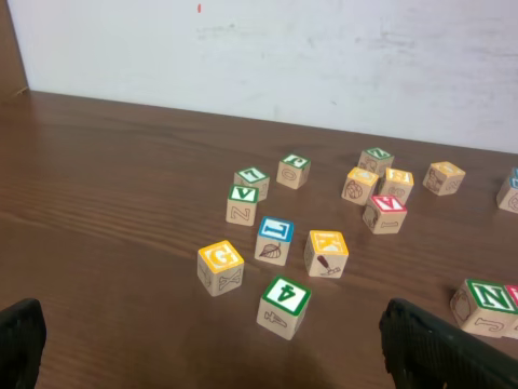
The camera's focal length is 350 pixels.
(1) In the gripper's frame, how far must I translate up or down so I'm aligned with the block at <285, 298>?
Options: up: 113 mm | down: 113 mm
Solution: down: 113 mm
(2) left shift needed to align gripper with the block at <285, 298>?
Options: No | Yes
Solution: No
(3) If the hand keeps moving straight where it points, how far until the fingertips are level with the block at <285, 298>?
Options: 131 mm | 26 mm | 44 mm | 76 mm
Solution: 131 mm
